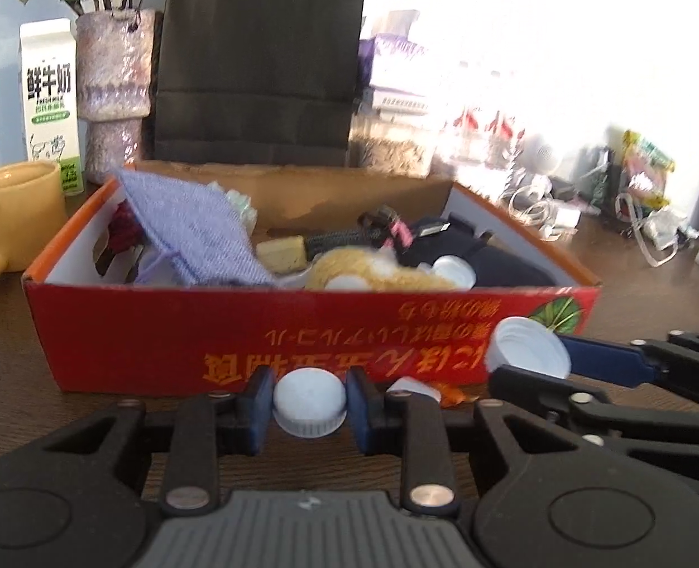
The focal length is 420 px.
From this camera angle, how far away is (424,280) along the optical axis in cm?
24.6

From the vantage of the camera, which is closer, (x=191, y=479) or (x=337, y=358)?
(x=191, y=479)

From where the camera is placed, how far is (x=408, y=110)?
0.489 meters

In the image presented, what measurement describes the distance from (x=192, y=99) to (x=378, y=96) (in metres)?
0.235

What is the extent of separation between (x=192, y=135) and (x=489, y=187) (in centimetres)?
42.5

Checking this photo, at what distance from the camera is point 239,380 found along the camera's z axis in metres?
0.203

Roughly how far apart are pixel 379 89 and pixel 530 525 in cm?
50.8

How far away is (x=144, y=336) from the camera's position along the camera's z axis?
6.91 inches

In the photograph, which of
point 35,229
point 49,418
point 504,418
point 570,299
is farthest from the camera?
point 35,229

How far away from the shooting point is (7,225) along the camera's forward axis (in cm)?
25.2

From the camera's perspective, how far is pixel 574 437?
3.03 inches

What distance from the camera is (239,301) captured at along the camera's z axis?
17.7cm

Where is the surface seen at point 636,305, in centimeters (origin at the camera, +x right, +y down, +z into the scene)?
(33.0, 2.6, 39.5)

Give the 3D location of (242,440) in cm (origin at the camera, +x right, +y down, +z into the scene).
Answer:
(-2.5, 3.7, 9.1)

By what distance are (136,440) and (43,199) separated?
306 mm

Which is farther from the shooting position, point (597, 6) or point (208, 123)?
point (597, 6)

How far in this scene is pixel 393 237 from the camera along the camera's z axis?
0.276 metres

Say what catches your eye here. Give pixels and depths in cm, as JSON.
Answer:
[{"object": "red box", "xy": [146, 342], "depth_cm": 17.8}, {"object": "small white cap", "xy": [309, 401], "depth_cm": 12.5}, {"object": "dark pouch", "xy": [487, 266], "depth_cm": 28.9}, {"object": "purple cloth", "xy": [196, 235], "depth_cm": 22.3}]
